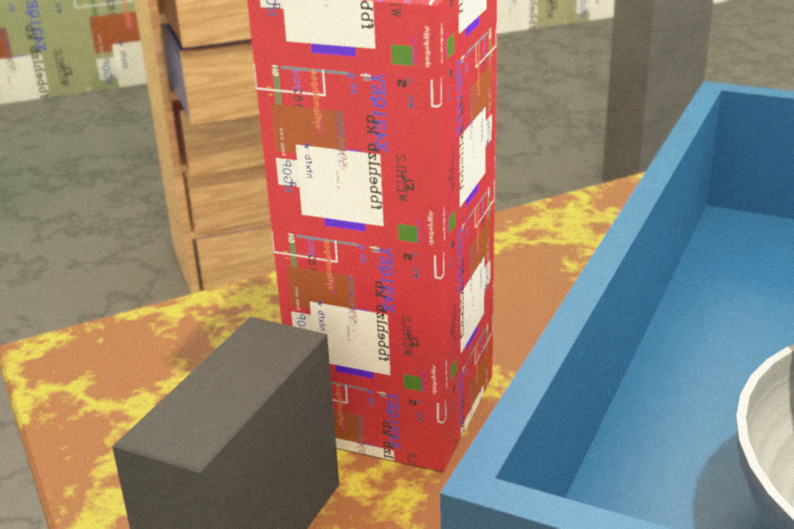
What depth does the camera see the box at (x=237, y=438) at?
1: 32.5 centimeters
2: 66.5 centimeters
1
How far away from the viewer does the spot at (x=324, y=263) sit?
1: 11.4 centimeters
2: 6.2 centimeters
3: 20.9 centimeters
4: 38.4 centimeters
4
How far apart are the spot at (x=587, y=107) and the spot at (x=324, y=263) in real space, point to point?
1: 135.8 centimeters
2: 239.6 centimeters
2
